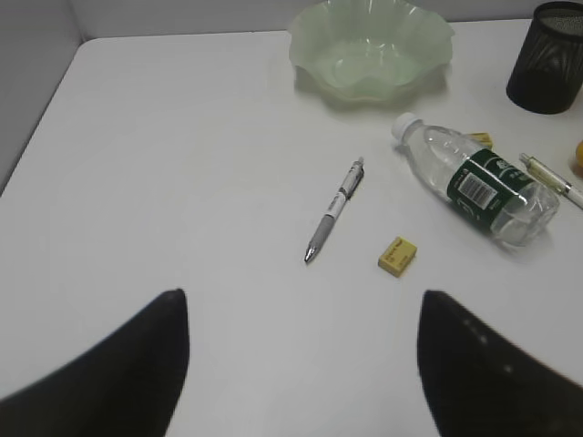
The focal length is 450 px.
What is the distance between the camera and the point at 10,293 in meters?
0.398

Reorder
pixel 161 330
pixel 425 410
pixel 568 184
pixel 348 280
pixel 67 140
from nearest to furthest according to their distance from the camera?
pixel 161 330 → pixel 425 410 → pixel 348 280 → pixel 568 184 → pixel 67 140

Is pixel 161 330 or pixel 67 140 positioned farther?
pixel 67 140

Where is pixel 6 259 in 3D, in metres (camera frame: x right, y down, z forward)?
(-0.266, 0.055, 0.422)

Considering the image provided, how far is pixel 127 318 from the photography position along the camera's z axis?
14.94 inches

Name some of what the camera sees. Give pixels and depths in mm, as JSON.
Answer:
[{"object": "plate", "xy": [369, 46], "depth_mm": 642}, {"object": "eraser", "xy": [398, 256], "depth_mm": 401}, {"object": "pen", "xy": [334, 209], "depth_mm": 441}]

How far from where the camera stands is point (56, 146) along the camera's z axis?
0.528 meters

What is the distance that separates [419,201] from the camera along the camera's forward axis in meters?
0.456

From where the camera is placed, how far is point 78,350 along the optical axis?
1.187ft

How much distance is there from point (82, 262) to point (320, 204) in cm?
23.2

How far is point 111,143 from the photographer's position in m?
0.528

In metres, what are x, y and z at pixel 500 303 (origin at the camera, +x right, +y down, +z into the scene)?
(0.176, 0.086, 0.380)

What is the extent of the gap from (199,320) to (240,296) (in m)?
0.039

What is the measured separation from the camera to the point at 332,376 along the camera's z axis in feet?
1.125

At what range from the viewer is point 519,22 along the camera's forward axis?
2.270 ft

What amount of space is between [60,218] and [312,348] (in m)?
0.285

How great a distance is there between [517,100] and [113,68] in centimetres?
53.7

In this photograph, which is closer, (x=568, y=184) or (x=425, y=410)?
(x=425, y=410)
